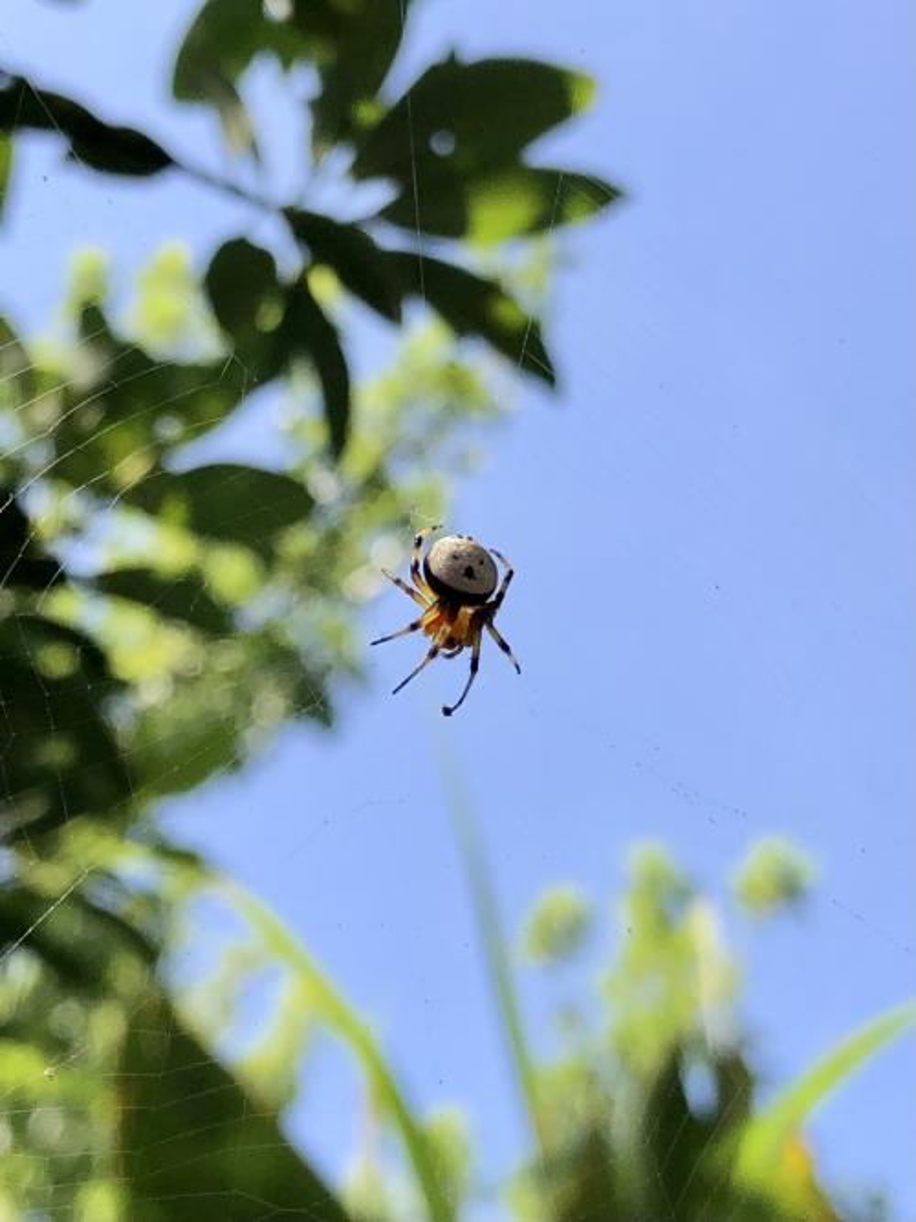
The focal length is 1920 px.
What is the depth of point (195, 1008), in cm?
55.5
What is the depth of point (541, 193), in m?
0.57
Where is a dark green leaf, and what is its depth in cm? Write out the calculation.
Location: (471, 116)
Endpoints: (358, 152), (588, 79)
Span in pixels = √((588 - 358)² + (152 - 79)²) = 241 px
Real span ≈ 7.0 cm
Depth = focal length · real span / span in pixels = 1920 · 7.0 / 241 = 55.8 cm
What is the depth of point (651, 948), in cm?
66.0
